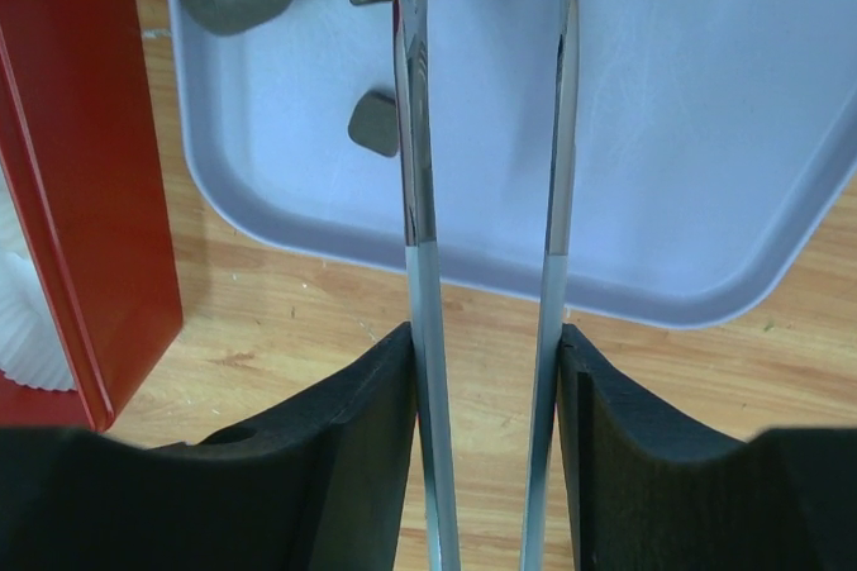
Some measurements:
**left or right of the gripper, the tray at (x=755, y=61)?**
right

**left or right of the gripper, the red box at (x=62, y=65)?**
left

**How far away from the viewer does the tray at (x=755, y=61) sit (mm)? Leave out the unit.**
174

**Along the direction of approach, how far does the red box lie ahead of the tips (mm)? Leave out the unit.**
51

